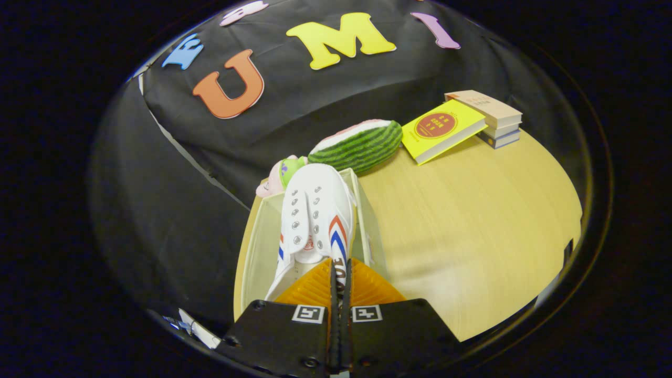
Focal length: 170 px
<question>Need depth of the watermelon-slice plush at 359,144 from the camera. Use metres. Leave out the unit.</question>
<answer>0.417</answer>
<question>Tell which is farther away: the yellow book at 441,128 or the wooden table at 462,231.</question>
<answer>yellow book</answer>
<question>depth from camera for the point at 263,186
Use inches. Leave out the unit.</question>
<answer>22.8</answer>
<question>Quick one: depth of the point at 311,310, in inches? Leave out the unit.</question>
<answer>2.5</answer>
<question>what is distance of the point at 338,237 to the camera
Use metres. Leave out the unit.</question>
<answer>0.138</answer>
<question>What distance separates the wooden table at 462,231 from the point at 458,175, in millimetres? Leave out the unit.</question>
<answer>185</answer>
